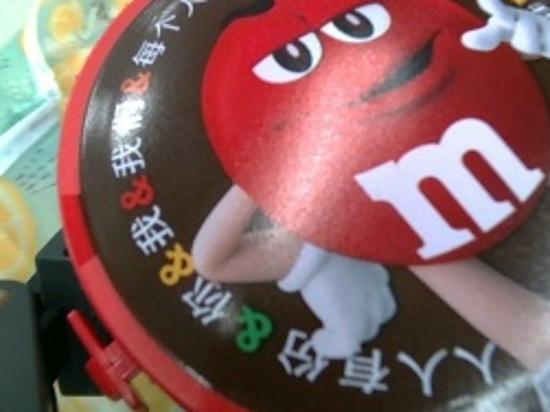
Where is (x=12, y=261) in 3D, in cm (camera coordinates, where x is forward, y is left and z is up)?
(12.1, 6.7, -1.4)

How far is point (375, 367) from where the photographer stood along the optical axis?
3.8 centimetres

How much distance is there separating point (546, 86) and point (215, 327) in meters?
0.042

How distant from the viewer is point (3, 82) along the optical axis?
150 millimetres

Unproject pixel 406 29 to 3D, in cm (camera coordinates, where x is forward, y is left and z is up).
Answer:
(5.2, -1.4, 1.9)

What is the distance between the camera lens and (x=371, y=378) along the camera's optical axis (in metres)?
0.038

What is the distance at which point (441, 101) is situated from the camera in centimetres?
4.8

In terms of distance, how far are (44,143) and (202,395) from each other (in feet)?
0.414

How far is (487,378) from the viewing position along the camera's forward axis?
0.038 metres

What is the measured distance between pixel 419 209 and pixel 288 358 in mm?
18

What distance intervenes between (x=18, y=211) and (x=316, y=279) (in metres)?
0.113

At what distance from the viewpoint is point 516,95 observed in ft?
0.160

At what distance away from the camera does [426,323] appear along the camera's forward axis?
40 mm

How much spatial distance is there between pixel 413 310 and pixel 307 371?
0.010m

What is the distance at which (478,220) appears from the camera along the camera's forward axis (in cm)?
4.3

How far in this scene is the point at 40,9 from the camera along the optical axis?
16.9cm

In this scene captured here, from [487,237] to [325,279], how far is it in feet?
0.049

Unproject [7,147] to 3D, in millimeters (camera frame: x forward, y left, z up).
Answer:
(135, 77, 17)
